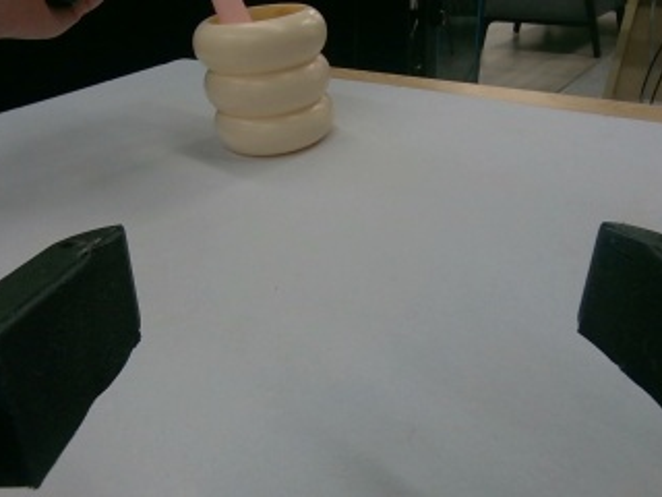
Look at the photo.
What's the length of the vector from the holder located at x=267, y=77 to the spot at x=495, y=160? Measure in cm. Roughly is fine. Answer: Taking depth into account, the holder located at x=267, y=77 and the spot at x=495, y=160 are 18 cm apart.
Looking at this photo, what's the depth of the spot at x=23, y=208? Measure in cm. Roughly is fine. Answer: Looking through the camera, the spot at x=23, y=208 is about 33 cm away.
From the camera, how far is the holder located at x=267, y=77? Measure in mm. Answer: The holder located at x=267, y=77 appears at a camera distance of 328 mm.
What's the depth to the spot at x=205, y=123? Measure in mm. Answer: The camera is separated from the spot at x=205, y=123 by 448 mm.
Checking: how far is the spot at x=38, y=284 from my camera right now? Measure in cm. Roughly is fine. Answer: The range from the camera to the spot at x=38, y=284 is 7 cm.
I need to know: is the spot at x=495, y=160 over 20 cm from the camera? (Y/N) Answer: Y
